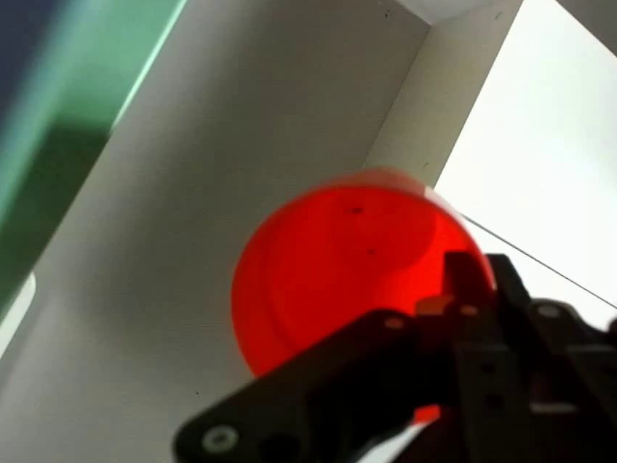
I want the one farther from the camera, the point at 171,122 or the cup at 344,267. the point at 171,122
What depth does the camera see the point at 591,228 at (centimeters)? around 89.5 cm
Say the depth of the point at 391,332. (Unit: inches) around 4.5 in
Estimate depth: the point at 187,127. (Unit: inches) around 38.0 in
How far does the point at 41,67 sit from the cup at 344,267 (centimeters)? around 11.8 cm
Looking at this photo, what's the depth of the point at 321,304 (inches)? around 8.0 in
